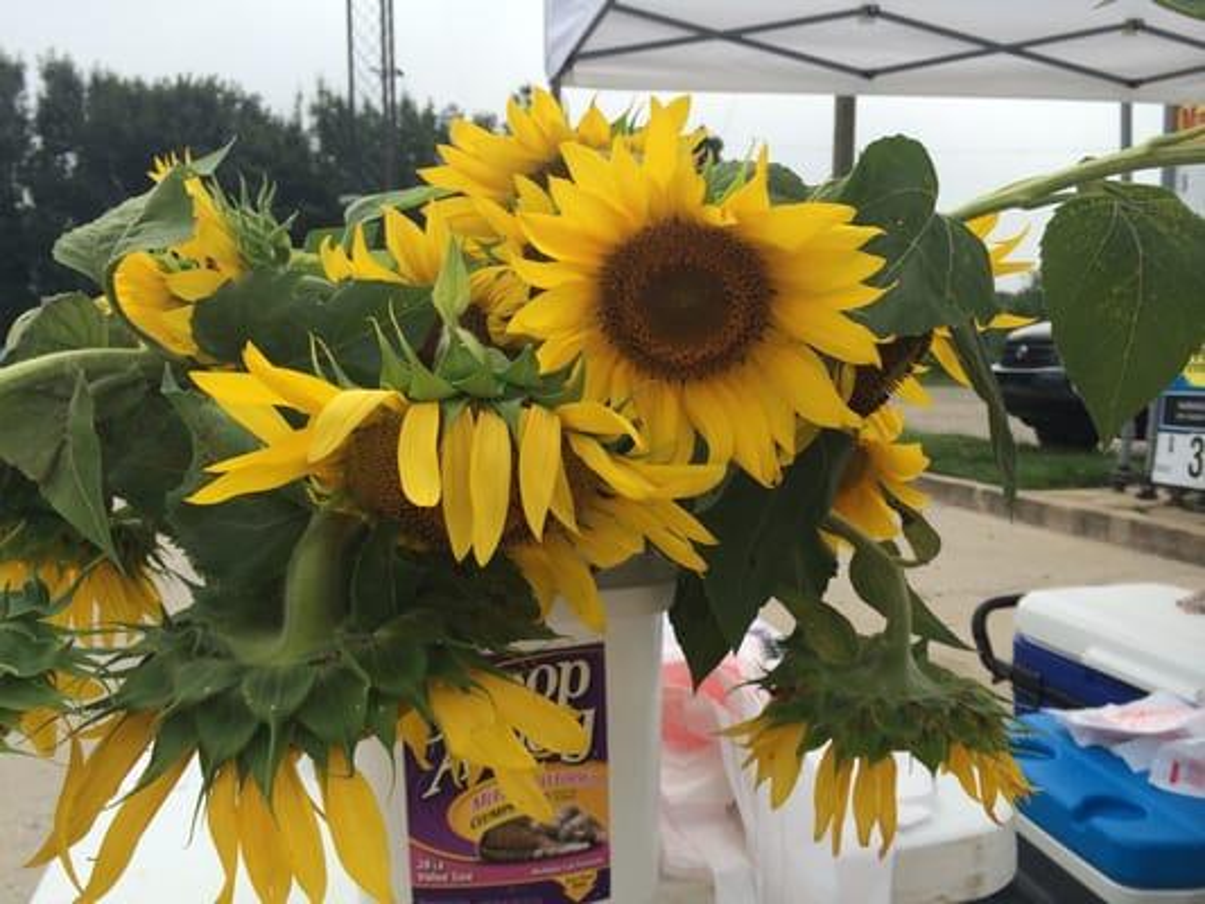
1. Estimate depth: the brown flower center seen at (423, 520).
Depth: 84.7 centimeters.
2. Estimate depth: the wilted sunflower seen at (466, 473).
Depth: 80.4 centimeters.
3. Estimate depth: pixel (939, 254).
Depth: 90.2 centimeters.
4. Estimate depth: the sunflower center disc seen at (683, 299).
Depth: 93.3 centimeters.
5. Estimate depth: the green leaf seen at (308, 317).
Depth: 90.8 centimeters.
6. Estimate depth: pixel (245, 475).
Depth: 80.9 centimeters.
